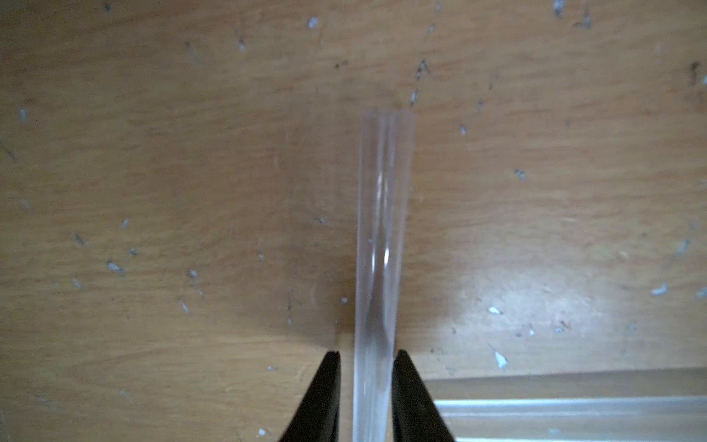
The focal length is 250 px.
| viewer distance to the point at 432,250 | 8.5 centimeters. |
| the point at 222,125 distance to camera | 8.2 centimeters. |
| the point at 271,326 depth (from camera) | 10.3 centimeters. |
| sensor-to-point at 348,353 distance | 10.1 centimeters. |
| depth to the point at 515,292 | 8.6 centimeters. |
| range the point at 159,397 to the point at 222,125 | 13.3 centimeters. |
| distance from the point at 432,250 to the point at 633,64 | 7.0 centimeters. |
